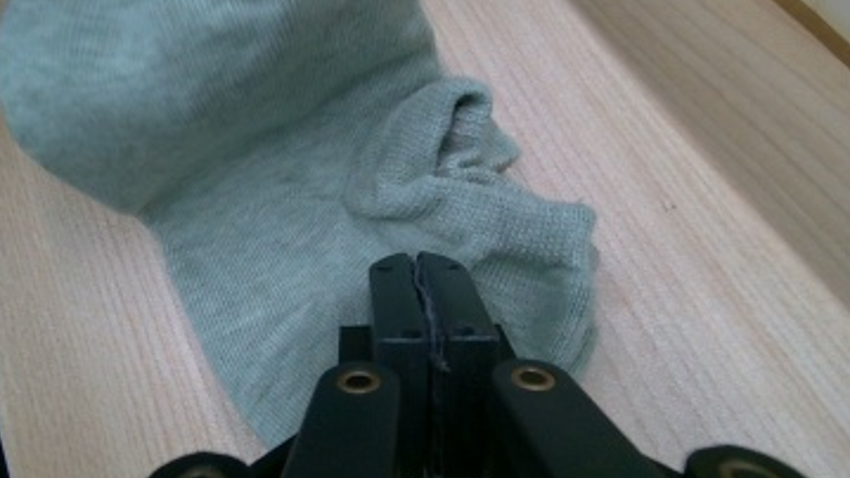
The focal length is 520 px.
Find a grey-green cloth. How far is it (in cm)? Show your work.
Pixel: (361, 152)
Endpoints: (171, 268), (439, 65)
Apparent size = √((439 - 171)² + (268 - 65)²) = 336 px
Real size ≈ 7.5 cm
Depth = focal length · real size / apparent size = 520 · 7.5 / 336 = 11.6 cm
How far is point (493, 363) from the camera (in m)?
0.067
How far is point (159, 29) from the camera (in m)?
0.090
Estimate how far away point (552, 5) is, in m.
0.139
